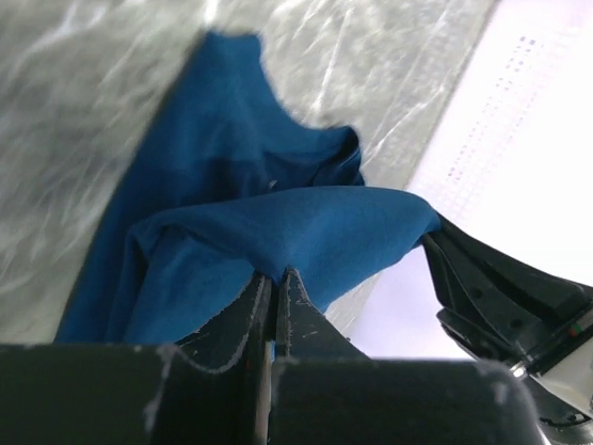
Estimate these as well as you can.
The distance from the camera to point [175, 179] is 18.2cm.
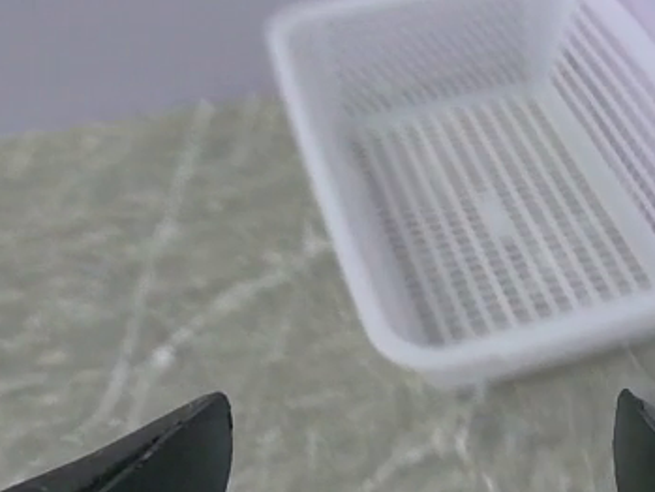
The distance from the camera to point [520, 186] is 58.2cm.
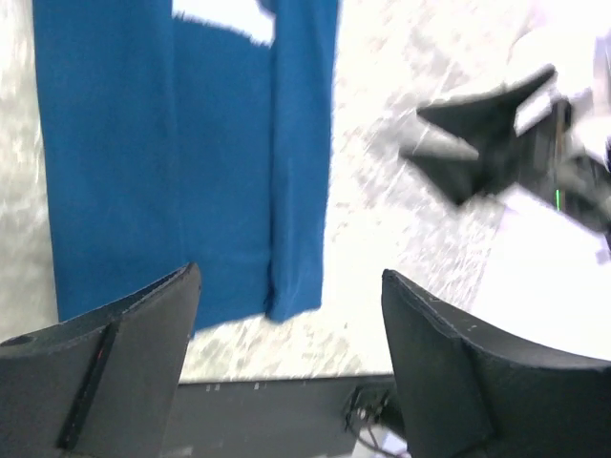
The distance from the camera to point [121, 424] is 8.8cm.
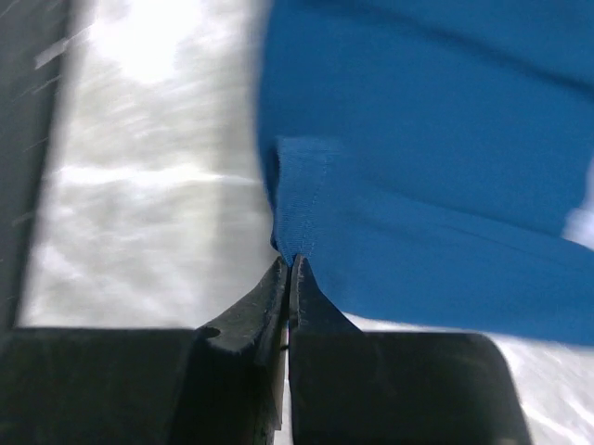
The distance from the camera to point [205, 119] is 18.5cm.
